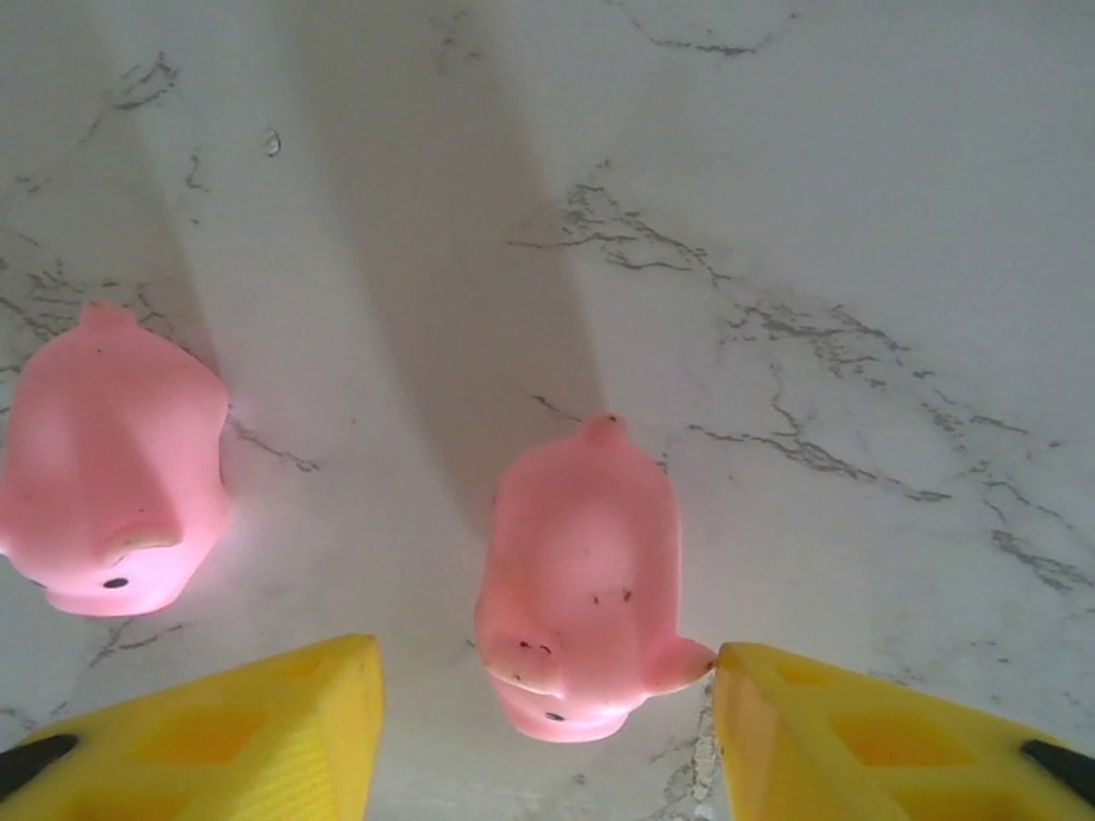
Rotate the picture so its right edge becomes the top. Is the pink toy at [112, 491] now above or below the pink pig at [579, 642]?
below

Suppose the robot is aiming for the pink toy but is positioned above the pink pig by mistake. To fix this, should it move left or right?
left

